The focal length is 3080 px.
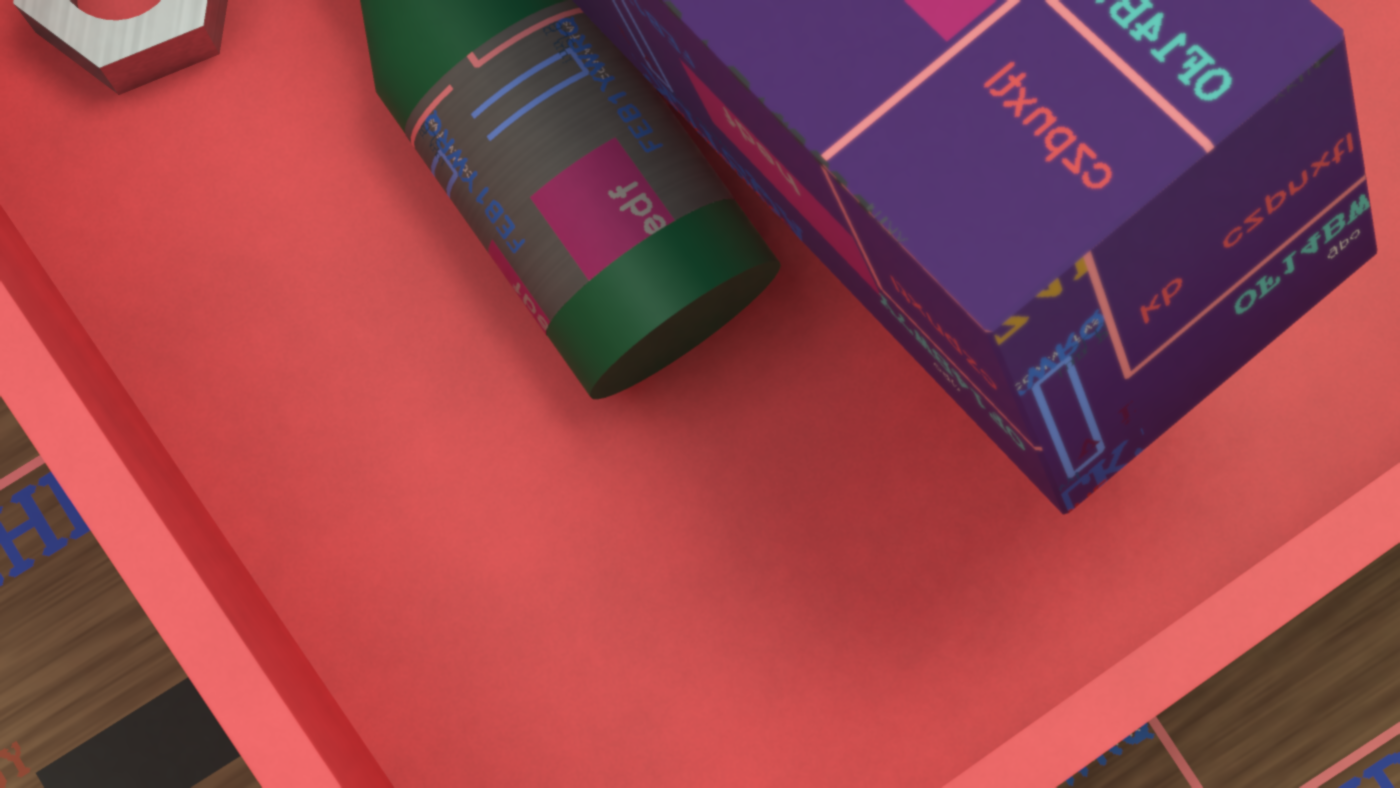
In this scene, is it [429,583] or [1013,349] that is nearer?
[1013,349]

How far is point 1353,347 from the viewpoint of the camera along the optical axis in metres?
0.622

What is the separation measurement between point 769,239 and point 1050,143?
0.547ft

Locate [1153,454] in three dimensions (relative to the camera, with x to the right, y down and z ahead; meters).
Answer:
(0.091, 0.012, 0.618)

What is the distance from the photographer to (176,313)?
2.050 feet

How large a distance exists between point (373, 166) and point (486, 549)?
0.082 meters

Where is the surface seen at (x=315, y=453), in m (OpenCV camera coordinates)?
(-0.077, 0.012, 0.620)

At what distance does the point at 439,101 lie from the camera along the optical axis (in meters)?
0.591

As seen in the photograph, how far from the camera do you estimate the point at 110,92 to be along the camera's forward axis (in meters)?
0.633

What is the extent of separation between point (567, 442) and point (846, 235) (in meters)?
0.131

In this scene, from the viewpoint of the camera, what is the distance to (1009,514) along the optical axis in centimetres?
61.6

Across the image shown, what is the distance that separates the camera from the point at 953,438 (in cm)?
61.9

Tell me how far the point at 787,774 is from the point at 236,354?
0.140m

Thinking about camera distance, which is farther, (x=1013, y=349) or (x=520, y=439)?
(x=520, y=439)

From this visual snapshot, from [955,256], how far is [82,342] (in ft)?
0.676

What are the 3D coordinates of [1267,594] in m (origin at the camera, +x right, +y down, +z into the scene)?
(0.091, 0.032, 0.496)

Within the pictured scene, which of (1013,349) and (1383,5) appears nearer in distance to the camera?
(1013,349)

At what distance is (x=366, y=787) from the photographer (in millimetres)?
541

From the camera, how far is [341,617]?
0.614m

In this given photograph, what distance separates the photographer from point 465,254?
0.627 meters

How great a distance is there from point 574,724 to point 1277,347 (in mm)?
160
